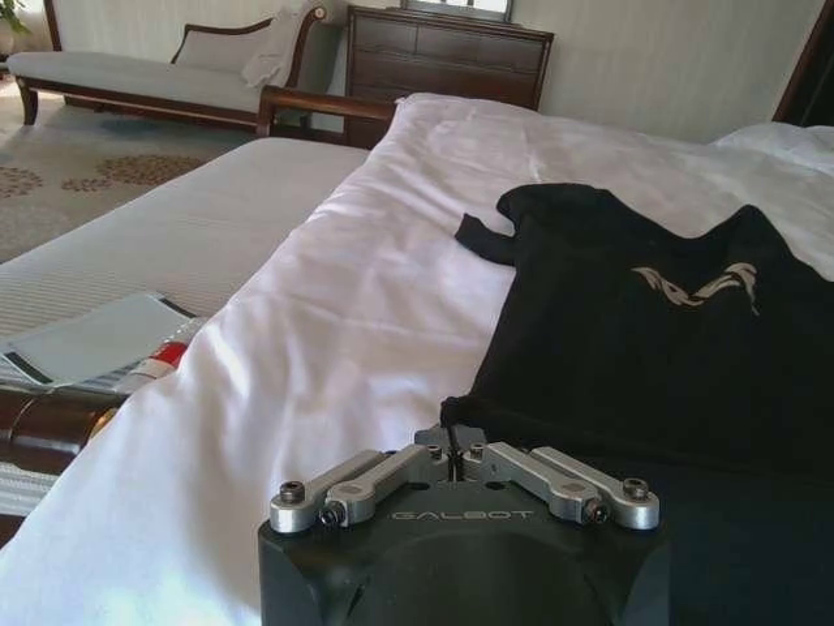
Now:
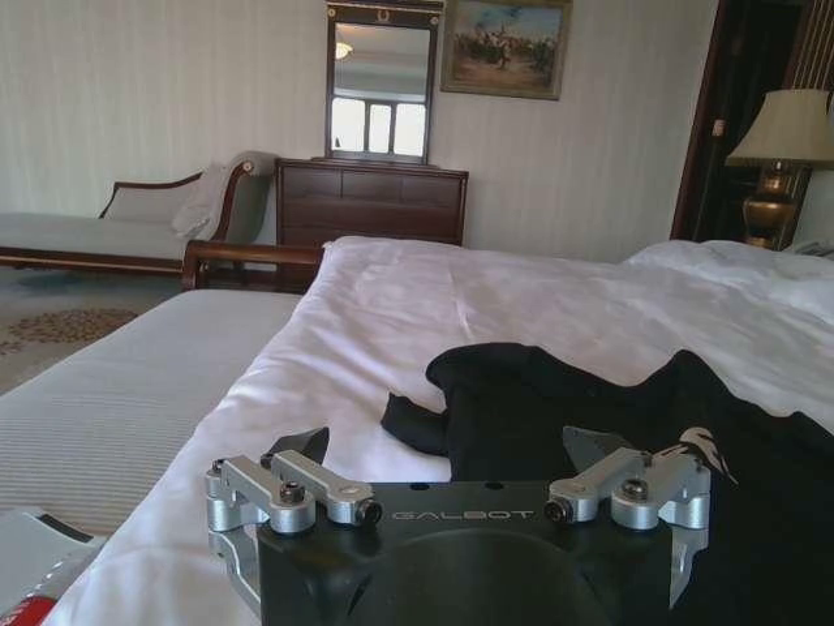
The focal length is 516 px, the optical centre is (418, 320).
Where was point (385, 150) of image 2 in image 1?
[464, 4]
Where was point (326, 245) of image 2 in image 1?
[398, 101]
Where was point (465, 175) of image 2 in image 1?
[550, 37]
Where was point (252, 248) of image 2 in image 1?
[324, 98]
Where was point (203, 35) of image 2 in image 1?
out of view
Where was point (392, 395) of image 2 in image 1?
[467, 216]
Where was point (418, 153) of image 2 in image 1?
[501, 9]
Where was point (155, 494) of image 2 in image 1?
[267, 265]
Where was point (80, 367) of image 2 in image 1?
[173, 193]
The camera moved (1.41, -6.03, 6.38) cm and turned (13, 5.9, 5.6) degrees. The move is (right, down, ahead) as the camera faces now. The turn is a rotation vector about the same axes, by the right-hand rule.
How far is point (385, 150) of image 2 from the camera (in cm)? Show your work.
In image 1: (464, 4)
Lens distortion: small
Corrected for the turn = (464, 4) rotated by (-13, -5.9, -5.6) degrees = (386, 148)
Shift in y = 148 - 150 = -2 px, too small to triangulate
Depth ≈ 344.2 cm
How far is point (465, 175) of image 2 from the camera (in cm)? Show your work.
In image 1: (550, 37)
Lens distortion: small
Corrected for the turn = (550, 37) rotated by (-13, -5.9, -5.6) degrees = (466, 170)
Shift in y = 170 - 175 = -5 px, too small to triangulate
Depth ≈ 306.9 cm
